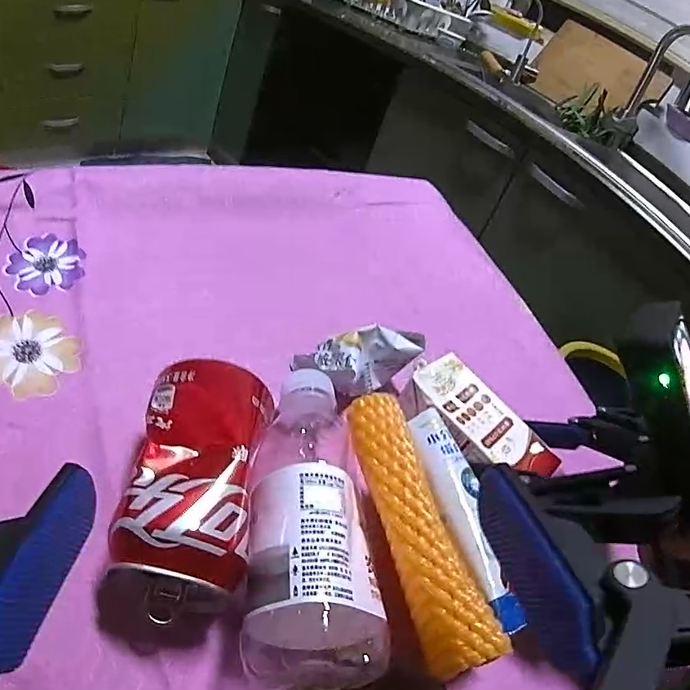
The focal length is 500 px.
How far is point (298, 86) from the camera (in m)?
1.430
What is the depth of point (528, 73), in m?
1.225
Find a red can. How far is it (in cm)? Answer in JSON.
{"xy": [179, 526], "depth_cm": 17.6}
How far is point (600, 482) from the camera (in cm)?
21.7
